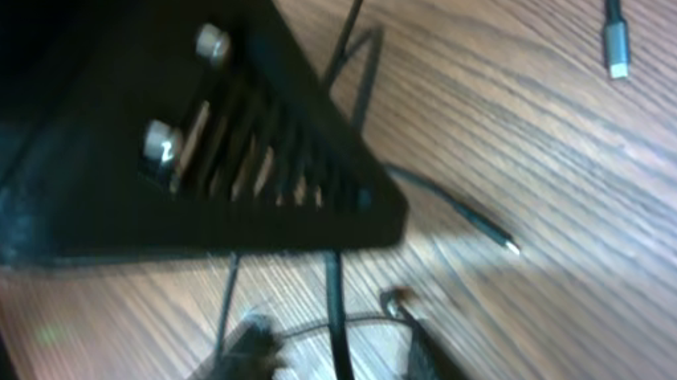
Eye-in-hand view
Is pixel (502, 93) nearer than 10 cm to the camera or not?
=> No
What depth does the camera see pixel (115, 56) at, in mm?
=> 63 mm
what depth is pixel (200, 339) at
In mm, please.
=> 313 mm
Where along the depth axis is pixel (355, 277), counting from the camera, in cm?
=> 26.7 cm
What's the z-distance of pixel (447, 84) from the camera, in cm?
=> 25.4 cm
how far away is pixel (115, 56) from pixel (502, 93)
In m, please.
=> 0.220 m
